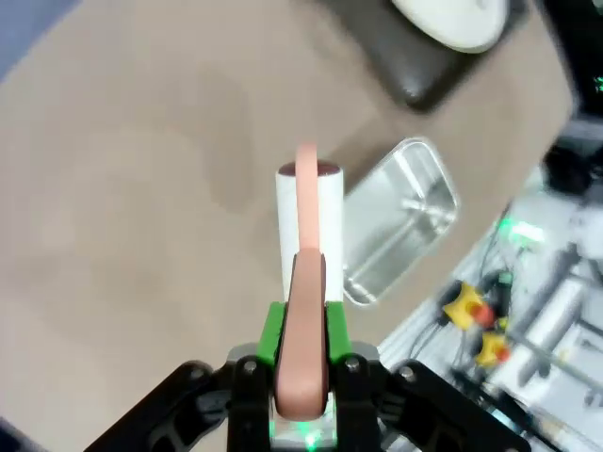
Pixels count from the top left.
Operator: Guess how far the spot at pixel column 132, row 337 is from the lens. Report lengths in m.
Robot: Roughly 0.357 meters.
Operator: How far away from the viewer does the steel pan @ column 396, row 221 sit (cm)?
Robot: Roughly 44.1 centimeters.
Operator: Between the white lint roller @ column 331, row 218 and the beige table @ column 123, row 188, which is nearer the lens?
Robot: The white lint roller.
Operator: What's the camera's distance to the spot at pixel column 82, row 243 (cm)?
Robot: Roughly 31.5 centimeters.
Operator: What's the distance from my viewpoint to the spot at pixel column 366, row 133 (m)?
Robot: Roughly 0.398 meters.
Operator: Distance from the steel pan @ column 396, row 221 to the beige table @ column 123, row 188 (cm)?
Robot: Roughly 33.4 centimeters.
